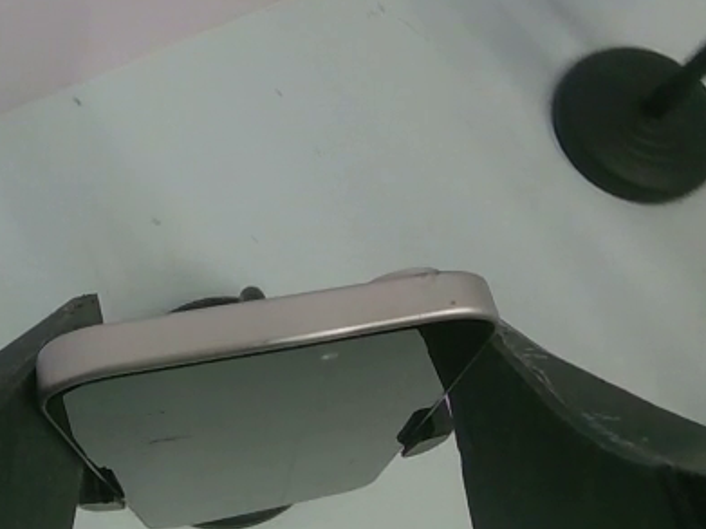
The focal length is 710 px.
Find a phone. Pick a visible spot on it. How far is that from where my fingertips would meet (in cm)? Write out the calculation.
Where the fingertips would meet: pixel (277, 301), depth ≈ 14.9 cm
Phone: pixel (241, 408), depth ≈ 12.4 cm
Ahead = object depth - fingertip depth = 12.4 - 14.9 = -2.5 cm
Right of the fingertips ≈ -0.6 cm
Down from the fingertips ≈ 1.6 cm
Straight-line distance = sqrt(ahead^2 + right^2 + down^2) = sqrt((-2.5)^2 + (-0.6)^2 + 1.6^2) = 3.0 cm
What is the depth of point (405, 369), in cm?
12.3
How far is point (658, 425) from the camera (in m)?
0.081
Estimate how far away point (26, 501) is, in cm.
10.2
